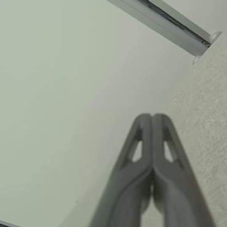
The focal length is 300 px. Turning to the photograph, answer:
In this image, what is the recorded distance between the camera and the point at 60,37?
2.354 feet

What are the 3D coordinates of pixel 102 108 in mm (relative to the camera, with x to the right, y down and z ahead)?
(-30, -15, 834)

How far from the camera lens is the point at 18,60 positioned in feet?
2.524

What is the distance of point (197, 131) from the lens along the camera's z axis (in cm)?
31.2

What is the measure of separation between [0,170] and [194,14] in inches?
30.81

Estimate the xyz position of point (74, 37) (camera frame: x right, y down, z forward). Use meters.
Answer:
(-0.090, -0.177, 0.713)

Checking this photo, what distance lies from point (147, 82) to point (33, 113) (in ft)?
1.083

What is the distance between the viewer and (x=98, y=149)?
93.3 cm

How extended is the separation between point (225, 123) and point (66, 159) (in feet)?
2.490

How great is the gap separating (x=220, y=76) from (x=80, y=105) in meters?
0.549

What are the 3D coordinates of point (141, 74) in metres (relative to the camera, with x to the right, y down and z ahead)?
(0.069, -0.100, 0.753)

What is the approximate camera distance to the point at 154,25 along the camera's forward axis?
2.217ft

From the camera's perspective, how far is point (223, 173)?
243 mm

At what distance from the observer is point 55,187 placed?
106.5 centimetres

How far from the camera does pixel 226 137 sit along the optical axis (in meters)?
0.261

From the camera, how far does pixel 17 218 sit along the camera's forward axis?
1.205 meters

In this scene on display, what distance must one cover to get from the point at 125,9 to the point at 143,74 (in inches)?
6.55
